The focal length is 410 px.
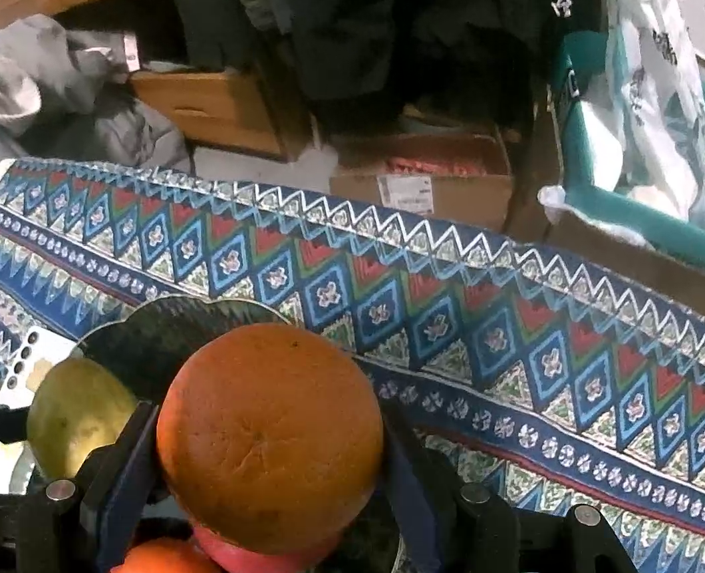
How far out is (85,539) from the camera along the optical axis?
0.177 ft

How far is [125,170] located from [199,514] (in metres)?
0.334

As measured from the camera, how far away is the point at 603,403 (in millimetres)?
201

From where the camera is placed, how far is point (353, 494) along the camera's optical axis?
0.091 metres

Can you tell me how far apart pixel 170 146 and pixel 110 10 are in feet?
1.182

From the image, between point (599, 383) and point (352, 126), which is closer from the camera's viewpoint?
point (599, 383)

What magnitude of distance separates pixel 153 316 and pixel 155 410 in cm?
15.1

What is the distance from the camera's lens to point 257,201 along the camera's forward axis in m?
0.282

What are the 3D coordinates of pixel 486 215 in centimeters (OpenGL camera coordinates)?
(19.9, 10.3, -57.4)

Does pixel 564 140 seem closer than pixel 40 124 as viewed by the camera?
Yes

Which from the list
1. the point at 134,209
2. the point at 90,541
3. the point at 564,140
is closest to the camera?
the point at 90,541

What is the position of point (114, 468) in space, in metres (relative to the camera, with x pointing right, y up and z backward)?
(-0.050, -0.040, -0.072)

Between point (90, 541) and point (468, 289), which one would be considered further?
point (468, 289)

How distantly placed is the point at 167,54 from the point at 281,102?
0.312 m

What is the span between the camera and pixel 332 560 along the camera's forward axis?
178mm

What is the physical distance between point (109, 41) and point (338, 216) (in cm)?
76.3

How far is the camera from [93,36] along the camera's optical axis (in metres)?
0.612

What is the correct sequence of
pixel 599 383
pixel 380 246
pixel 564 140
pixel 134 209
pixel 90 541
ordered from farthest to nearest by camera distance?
pixel 564 140, pixel 134 209, pixel 380 246, pixel 599 383, pixel 90 541

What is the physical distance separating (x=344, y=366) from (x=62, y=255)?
0.327 m

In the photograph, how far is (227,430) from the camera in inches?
3.38

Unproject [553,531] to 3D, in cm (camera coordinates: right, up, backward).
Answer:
(4.7, -5.1, -7.0)

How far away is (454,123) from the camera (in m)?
0.654

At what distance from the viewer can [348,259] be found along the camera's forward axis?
0.849 ft
